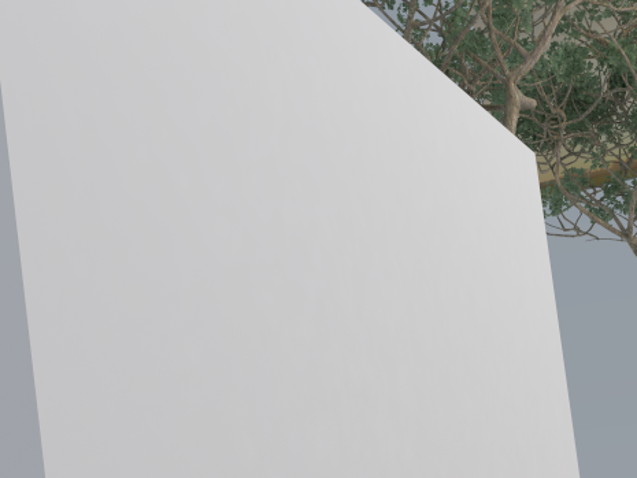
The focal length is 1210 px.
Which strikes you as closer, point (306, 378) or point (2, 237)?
point (2, 237)

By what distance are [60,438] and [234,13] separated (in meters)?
1.26

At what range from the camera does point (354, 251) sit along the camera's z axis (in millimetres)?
3248

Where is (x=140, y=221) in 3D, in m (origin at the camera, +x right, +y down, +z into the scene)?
(-0.32, -0.03, 2.23)

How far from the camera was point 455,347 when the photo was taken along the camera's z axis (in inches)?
158

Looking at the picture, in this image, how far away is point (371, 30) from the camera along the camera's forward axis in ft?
12.3

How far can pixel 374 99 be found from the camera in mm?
3655

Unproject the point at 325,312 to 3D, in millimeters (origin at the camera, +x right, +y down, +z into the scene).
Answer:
(17, 182, 2974)

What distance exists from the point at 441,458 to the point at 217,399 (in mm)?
1446

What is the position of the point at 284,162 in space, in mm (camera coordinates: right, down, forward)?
(-79, -178, 2910)

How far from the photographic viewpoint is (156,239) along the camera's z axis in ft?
7.45

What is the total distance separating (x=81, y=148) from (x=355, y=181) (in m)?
1.36

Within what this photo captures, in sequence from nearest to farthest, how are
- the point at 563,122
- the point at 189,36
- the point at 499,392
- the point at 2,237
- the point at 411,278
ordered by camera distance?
the point at 2,237 < the point at 189,36 < the point at 411,278 < the point at 499,392 < the point at 563,122

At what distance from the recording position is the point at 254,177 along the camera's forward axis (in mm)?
2731

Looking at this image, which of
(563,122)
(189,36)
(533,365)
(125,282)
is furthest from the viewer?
(563,122)

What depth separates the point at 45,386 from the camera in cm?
186

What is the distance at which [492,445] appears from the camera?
4221 mm

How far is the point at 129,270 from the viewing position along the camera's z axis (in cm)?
216

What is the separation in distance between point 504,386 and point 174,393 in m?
2.53

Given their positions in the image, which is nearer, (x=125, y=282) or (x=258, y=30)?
(x=125, y=282)

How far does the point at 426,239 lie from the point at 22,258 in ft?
7.16

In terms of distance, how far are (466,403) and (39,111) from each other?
2.33 metres

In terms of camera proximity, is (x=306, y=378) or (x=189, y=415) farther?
(x=306, y=378)
